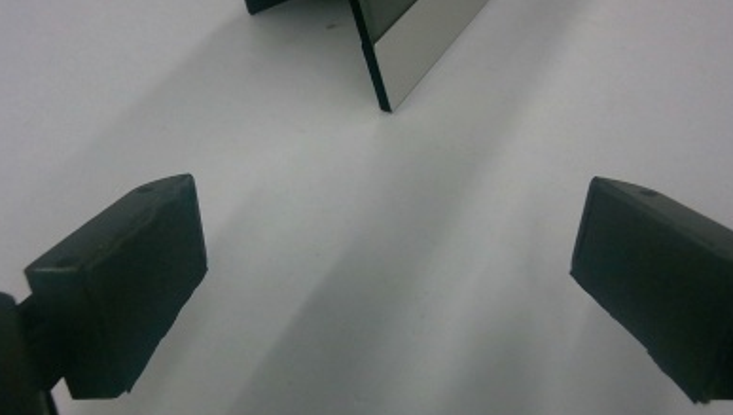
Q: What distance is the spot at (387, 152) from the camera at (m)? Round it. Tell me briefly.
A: Close to 0.15 m.
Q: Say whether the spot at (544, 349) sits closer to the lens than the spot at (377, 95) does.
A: yes
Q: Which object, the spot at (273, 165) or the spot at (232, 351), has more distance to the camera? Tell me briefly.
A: Probably the spot at (273, 165).
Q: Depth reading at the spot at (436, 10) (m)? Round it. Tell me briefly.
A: It's roughly 0.16 m from the lens.
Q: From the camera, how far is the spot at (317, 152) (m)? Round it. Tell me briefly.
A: Its depth is about 0.15 m.
